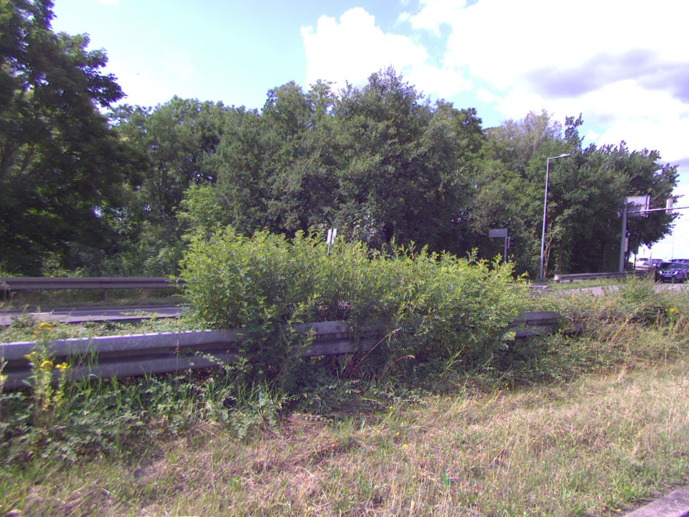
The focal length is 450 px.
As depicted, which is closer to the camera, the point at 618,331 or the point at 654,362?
the point at 654,362

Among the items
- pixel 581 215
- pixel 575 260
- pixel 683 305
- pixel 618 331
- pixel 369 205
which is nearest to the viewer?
pixel 618 331

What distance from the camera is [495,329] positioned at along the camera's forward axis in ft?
15.8

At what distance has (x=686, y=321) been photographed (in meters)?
7.26

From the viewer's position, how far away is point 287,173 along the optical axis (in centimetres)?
2204

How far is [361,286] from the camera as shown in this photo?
427 cm

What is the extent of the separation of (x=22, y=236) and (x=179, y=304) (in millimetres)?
13923

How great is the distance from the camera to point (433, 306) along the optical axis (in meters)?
4.40

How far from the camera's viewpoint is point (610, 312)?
651cm

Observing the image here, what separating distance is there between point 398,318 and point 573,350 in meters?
2.51

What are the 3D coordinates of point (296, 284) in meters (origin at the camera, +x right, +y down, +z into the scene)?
(-0.42, 0.22, 3.88)

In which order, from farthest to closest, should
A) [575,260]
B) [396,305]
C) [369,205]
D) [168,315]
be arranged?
[575,260] → [369,205] → [396,305] → [168,315]

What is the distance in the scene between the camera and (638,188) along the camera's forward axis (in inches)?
1618

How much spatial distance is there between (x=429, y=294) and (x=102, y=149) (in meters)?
12.9

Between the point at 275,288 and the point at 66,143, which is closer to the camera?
the point at 275,288

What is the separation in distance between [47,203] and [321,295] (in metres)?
14.3

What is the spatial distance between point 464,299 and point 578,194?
32.6 meters

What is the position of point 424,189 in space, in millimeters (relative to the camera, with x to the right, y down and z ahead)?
(4748, -3934, 26859)

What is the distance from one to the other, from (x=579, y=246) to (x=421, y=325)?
49.5m

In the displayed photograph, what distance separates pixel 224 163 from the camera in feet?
84.3

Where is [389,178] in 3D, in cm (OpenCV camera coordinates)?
(242, -417, 2457)

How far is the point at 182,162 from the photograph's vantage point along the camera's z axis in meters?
39.1
